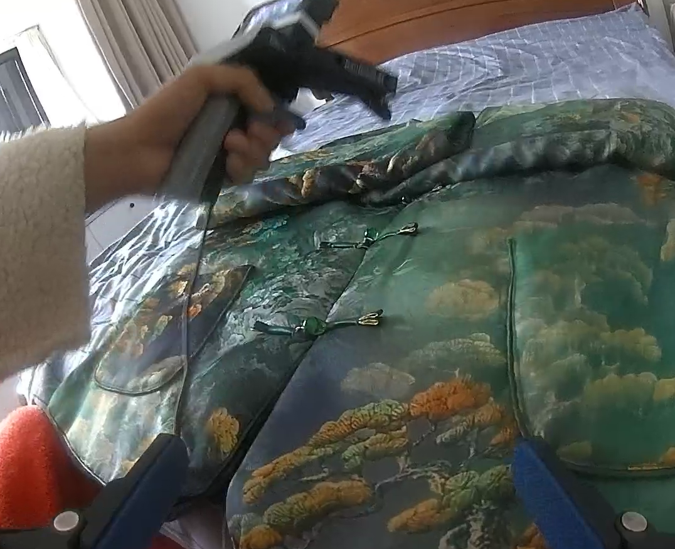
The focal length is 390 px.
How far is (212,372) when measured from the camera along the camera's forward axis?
8.70 inches

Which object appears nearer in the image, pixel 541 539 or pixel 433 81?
pixel 541 539

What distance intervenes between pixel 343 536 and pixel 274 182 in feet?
1.261

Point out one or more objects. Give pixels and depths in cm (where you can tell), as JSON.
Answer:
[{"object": "green padded jacket", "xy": [561, 322], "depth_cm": 14.8}, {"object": "blue checked sheet", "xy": [581, 58], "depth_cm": 103.1}, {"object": "orange fuzzy fabric", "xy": [9, 485]}]

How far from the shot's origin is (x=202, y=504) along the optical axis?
0.144 m

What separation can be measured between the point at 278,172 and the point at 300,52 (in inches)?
8.79

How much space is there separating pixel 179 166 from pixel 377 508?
0.216m

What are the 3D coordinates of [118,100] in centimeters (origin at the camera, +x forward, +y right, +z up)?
(200.0, -137.6, 116.2)

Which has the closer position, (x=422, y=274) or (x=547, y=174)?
(x=422, y=274)

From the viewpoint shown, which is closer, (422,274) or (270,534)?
(270,534)

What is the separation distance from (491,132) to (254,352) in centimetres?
30.9

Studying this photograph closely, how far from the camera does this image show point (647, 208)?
186 millimetres

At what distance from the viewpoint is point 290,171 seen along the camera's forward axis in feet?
1.431

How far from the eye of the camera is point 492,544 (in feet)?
0.285

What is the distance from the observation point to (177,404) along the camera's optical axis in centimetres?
20.8

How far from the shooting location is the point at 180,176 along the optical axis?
222 mm

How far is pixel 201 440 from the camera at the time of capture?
0.171 metres

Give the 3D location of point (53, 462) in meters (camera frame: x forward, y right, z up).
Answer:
(0.293, -0.309, -0.186)
